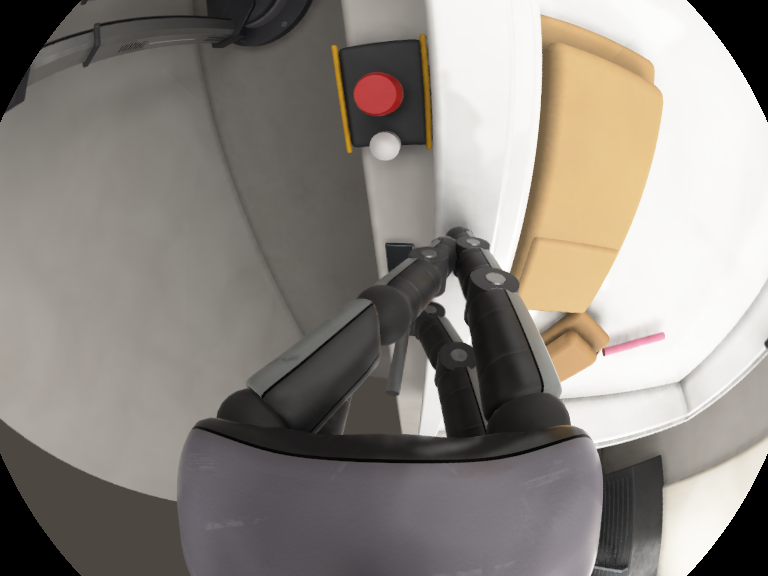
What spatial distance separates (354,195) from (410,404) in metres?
0.968

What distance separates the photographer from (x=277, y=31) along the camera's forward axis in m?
0.565

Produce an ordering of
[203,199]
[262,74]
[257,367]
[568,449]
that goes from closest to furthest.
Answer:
[568,449]
[262,74]
[203,199]
[257,367]

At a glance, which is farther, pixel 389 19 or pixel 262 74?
pixel 262 74

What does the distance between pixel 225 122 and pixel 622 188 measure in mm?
1504

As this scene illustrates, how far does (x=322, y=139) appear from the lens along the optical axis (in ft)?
3.149

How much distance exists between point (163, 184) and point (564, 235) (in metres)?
1.334

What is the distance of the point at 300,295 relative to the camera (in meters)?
1.755

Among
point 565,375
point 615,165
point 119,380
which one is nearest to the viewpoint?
point 615,165

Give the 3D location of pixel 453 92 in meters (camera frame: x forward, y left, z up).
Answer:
(0.085, -0.031, 0.087)

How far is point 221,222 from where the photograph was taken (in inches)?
44.94

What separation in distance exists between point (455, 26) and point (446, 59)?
1.8 cm

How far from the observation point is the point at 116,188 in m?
0.505

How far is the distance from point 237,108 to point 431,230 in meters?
1.206

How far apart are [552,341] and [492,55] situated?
538 millimetres

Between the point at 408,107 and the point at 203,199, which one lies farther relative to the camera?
the point at 203,199

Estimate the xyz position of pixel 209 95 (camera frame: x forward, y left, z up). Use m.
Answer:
(0.798, 0.895, 0.987)

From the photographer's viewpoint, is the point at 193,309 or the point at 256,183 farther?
the point at 256,183

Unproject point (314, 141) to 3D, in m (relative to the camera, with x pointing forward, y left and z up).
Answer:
(0.970, 0.312, 0.657)

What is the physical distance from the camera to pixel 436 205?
0.130 m

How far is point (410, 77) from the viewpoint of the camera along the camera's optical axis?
21.5 cm

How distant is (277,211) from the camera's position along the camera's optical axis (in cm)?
127.5

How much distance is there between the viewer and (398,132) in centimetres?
26.7
